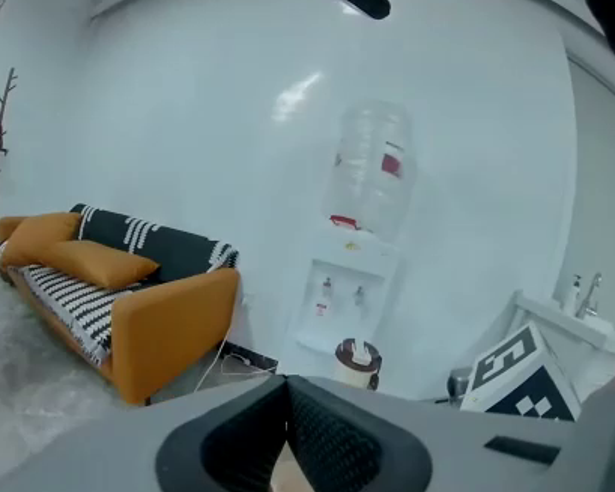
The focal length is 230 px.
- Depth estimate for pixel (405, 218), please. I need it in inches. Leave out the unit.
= 38.8
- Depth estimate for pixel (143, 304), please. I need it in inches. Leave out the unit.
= 20.9
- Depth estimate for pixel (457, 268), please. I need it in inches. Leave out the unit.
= 37.5
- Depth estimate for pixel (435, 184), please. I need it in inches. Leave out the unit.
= 37.5
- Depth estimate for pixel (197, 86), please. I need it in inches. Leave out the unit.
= 44.1
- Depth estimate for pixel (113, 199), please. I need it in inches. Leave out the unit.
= 50.6
